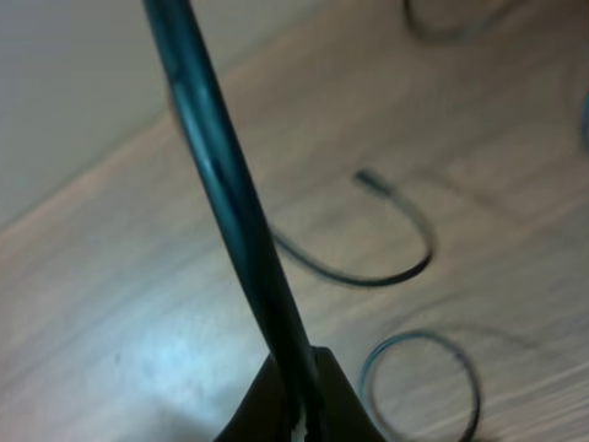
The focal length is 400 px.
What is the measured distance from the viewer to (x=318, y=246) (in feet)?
1.483

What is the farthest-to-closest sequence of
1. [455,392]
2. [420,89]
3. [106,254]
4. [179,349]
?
[106,254] > [179,349] > [420,89] > [455,392]

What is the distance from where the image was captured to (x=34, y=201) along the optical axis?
642mm

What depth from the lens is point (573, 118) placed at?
38.3 centimetres

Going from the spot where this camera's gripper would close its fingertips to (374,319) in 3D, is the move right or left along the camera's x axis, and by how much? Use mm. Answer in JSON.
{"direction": "right", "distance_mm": 82}

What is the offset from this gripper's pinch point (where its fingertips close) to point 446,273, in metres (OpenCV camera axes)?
(0.150, 0.018, 0.300)

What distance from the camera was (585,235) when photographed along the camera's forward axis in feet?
1.171

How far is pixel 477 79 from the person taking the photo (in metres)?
0.428

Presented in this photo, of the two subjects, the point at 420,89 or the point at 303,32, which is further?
the point at 303,32

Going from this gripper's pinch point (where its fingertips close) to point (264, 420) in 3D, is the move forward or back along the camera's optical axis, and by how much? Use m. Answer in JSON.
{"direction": "back", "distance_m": 0.034}

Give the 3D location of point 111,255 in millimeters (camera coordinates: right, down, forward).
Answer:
(-258, 49, 564)

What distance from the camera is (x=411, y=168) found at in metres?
0.433

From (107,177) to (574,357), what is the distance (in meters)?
0.618

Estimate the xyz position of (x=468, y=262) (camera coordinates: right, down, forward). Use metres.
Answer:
(0.172, 0.041, 0.389)

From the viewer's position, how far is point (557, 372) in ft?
1.119

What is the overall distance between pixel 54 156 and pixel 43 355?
284 mm

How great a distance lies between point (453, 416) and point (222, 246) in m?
0.311

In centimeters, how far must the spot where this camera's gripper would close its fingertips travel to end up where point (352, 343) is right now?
33.6

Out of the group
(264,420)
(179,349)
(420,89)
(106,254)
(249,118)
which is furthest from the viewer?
(106,254)

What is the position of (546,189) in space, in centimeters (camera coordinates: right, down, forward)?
(24.4, -3.0, 37.8)

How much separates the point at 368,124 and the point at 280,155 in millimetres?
114

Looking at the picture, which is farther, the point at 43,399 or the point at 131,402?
the point at 43,399

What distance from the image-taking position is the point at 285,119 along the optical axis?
0.509m

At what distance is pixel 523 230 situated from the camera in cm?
37.7

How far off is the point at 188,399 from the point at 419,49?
491 millimetres

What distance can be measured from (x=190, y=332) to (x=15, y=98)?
35.1cm

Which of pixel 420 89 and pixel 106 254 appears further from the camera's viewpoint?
pixel 106 254
